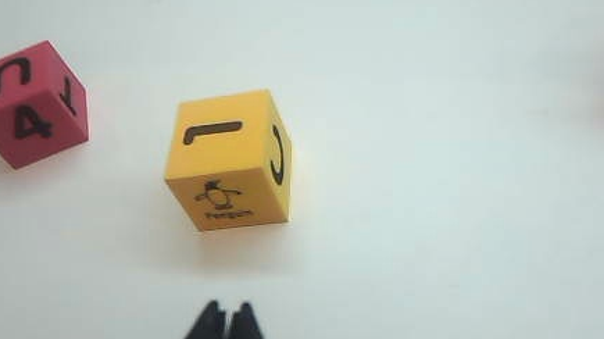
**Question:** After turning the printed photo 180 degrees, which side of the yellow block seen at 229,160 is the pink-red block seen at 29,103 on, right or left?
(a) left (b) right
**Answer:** (b)

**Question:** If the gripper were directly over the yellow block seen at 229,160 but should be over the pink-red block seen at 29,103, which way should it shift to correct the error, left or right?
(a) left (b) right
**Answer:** (a)

